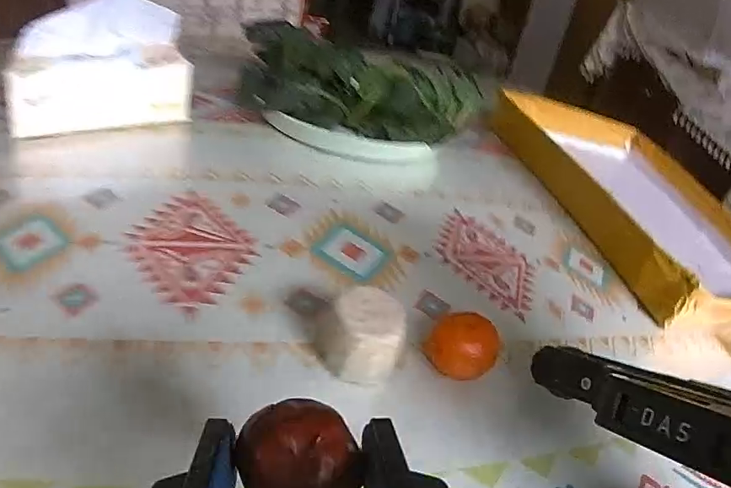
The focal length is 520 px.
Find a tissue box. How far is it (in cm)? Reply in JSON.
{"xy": [145, 89], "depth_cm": 34.8}
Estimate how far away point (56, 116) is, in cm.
32.9
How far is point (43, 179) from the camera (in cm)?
30.2
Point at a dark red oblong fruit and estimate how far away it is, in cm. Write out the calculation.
Location: (300, 463)
Edges: (246, 487), (353, 439)
Apparent span = √((353 − 246)² + (487 − 439)²) = 117 px
Actual span ≈ 2.6 cm
Depth = focal length × actual span ÷ apparent span = 520 × 2.6 ÷ 117 = 11.6 cm
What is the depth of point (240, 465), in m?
0.113
